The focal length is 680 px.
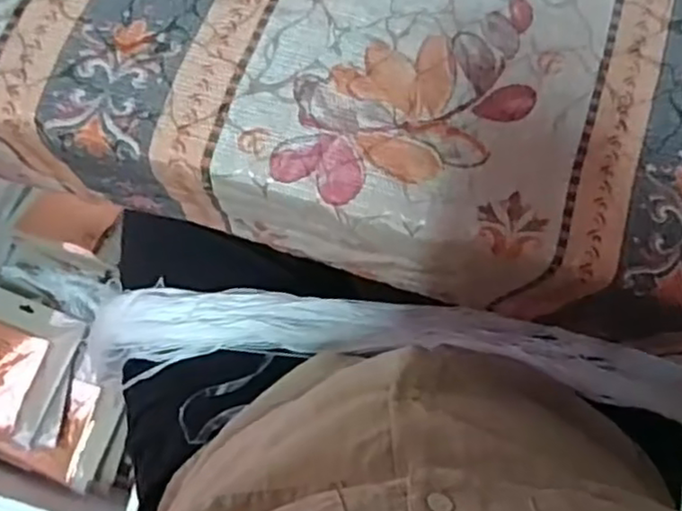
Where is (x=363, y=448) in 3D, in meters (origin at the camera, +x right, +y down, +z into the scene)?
(0.011, 0.095, 0.334)

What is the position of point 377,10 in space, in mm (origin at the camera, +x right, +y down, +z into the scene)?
(21, -139, 385)

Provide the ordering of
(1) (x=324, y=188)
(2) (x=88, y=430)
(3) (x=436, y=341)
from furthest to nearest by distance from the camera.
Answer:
(2) (x=88, y=430)
(3) (x=436, y=341)
(1) (x=324, y=188)

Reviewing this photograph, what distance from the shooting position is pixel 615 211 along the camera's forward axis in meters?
0.36

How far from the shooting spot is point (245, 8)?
15.01 inches

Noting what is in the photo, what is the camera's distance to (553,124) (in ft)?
1.22

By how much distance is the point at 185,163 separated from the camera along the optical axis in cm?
35.8

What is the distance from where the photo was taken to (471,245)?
1.160 ft

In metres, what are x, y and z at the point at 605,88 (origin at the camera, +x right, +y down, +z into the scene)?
(0.148, -0.094, 0.379)

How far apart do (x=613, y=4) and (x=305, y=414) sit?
0.30 meters

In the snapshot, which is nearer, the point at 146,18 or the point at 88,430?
the point at 146,18

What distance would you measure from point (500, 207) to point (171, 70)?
19.1 cm

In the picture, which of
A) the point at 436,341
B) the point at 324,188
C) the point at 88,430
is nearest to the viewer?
the point at 324,188

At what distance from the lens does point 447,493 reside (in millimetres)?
263

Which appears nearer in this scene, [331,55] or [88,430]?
[331,55]

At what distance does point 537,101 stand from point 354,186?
11.4cm

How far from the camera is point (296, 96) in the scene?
36.8 cm

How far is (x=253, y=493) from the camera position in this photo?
32.5 centimetres

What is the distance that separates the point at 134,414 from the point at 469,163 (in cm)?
33.7

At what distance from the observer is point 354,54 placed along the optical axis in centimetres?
37.6

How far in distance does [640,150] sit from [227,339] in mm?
306

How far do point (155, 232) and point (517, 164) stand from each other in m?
0.35

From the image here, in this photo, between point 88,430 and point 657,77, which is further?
point 88,430
